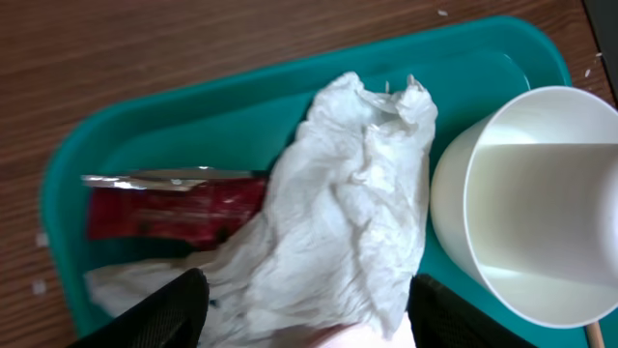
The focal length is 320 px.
Prompt: Which image half, right or left, should the arm drop a lid in so it shares a side with the red wrapper?
Response: left

Prompt: After a quarter turn to the left, which edge would the red wrapper be closer to, the bottom or top?
Response: bottom

